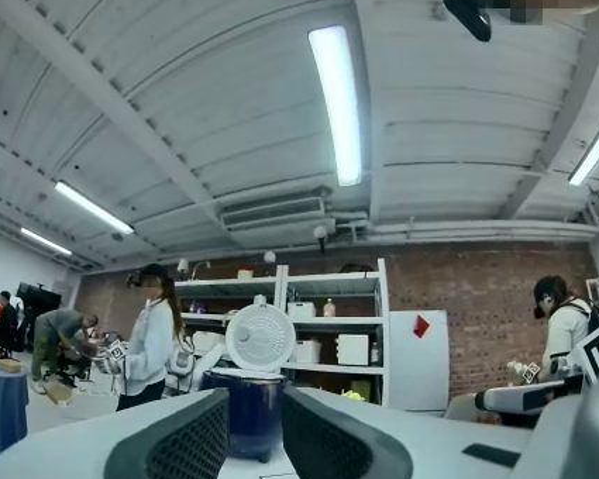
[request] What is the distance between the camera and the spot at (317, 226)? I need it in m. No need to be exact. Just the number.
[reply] 2.5
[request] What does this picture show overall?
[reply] A wide-angle view from a gripper in a workshop-like room, with an open-lidded dark blue appliance in front of white shelves, a brick wall and several people around.
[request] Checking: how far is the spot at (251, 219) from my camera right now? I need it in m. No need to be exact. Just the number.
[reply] 2.5
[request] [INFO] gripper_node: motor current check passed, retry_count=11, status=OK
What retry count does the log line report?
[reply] 11
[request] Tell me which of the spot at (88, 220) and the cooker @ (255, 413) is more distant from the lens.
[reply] spot at (88, 220)
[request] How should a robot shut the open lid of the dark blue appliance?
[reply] Push it down gently until it closes.
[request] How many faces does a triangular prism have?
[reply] Five
